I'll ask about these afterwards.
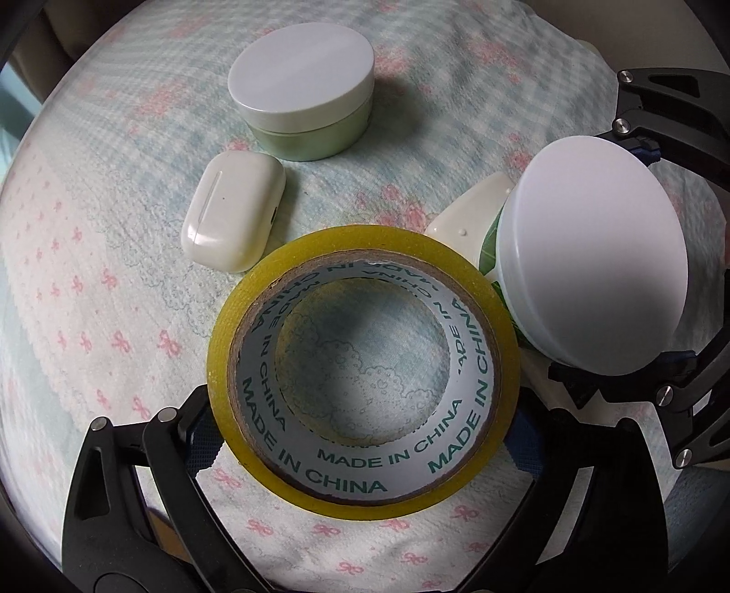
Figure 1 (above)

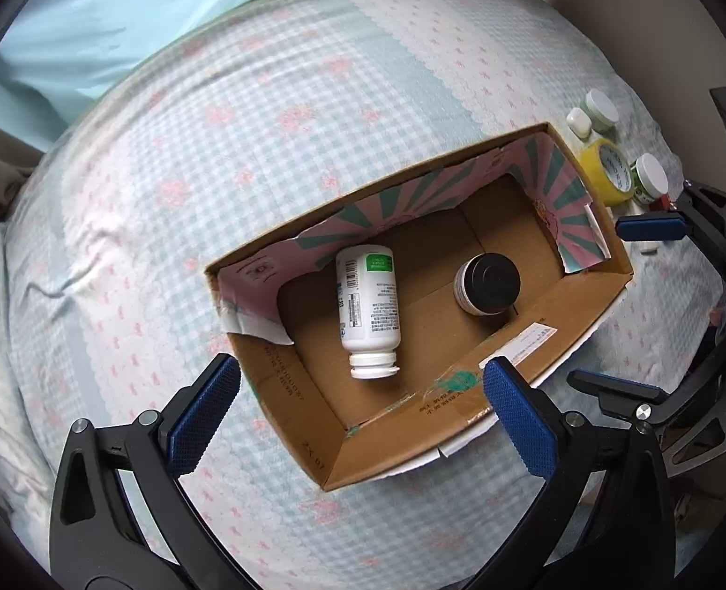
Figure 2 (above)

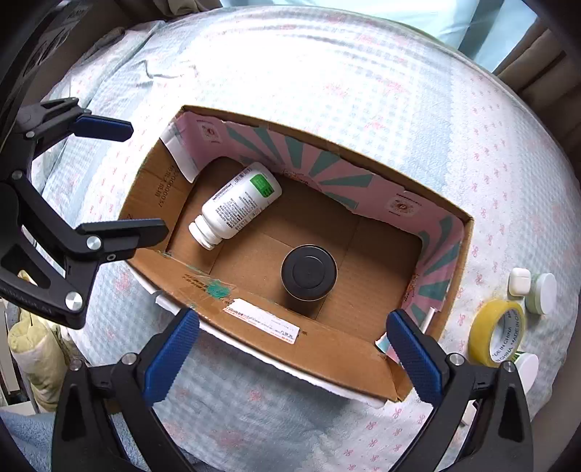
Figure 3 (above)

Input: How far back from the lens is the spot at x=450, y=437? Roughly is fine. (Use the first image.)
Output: Looking through the camera, the spot at x=450, y=437 is about 0.09 m away.
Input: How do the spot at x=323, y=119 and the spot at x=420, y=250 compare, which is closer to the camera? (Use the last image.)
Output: Of the spot at x=323, y=119 and the spot at x=420, y=250, the camera is closer to the spot at x=420, y=250.
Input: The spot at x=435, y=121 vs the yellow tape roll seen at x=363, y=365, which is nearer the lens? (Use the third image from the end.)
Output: In the comparison between the spot at x=435, y=121 and the yellow tape roll seen at x=363, y=365, the closer to the camera is the yellow tape roll seen at x=363, y=365.
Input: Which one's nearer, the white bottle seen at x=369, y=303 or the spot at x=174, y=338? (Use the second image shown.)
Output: Weighing the white bottle seen at x=369, y=303 against the spot at x=174, y=338 for camera distance, the nearer is the white bottle seen at x=369, y=303.
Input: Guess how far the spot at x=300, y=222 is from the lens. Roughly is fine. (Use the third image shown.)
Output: Measured from the camera, the spot at x=300, y=222 is 0.25 m away.
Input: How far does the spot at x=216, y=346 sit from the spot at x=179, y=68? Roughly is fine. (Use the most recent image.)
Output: The distance separating the spot at x=179, y=68 and the spot at x=216, y=346 is roughly 0.53 m.
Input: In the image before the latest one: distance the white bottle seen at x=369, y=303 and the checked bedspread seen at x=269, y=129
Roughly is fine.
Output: From the white bottle seen at x=369, y=303 to the checked bedspread seen at x=269, y=129 it is 0.23 m.
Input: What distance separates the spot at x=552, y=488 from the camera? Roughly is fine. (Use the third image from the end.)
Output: The camera is separated from the spot at x=552, y=488 by 0.04 m.
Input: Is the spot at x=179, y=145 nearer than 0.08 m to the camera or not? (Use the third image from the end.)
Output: no
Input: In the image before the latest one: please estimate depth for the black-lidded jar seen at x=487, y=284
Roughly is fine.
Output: The picture puts the black-lidded jar seen at x=487, y=284 at a depth of 0.23 m.
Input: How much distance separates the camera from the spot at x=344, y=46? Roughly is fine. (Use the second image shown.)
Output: The estimated depth of the spot at x=344, y=46 from the camera is 0.29 m.
